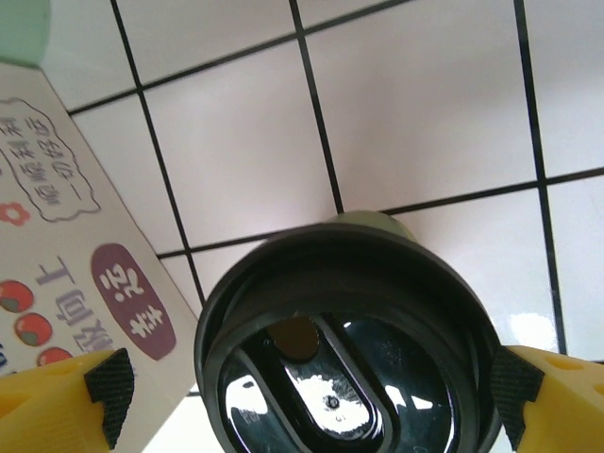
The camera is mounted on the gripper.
Operator: In this picture, how far from the camera is the shiny black lid seen at <344, 359>? No need to be exact.
Robot: 0.09 m
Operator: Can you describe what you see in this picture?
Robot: Two yellow gripper fingers with black pads are on either side of a round, glossy black lid-like object, above a white tiled surface with dark grout lines, with a light-coloured printed package showing tomato pictures on the left and a pale green object in the top left corner.
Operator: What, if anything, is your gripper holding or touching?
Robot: A round, shiny black lid-like object is between my fingers, but I can't tell for sure whether they are gripping it.
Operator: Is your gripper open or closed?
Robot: My gripper is open, with its two fingers spread wide apart.
